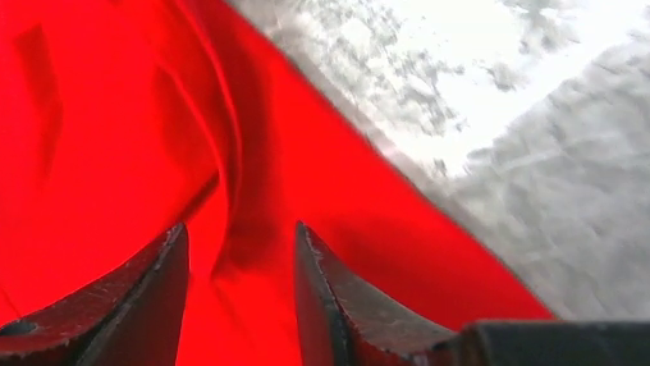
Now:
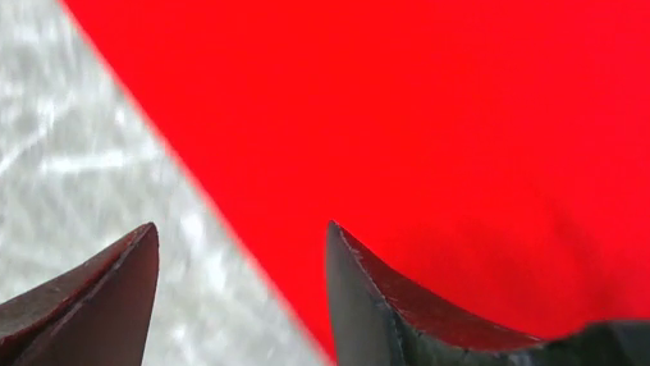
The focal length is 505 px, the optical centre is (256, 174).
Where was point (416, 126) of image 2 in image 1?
out of view
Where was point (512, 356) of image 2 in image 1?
on the gripper
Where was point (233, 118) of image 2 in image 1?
out of view
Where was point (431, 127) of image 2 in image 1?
out of view
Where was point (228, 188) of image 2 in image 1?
out of view
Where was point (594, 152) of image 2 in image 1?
out of view
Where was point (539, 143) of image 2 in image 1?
out of view
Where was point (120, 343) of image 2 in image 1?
on the gripper
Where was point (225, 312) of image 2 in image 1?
out of view
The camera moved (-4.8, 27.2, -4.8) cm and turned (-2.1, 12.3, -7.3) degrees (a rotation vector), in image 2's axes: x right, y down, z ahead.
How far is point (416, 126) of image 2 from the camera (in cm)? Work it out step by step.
In image 1: out of view, so can't triangulate
Depth ≈ 24.6 cm
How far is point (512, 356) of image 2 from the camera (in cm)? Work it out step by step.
In image 1: it moves with the camera, so can't triangulate
Depth ≈ 4.2 cm
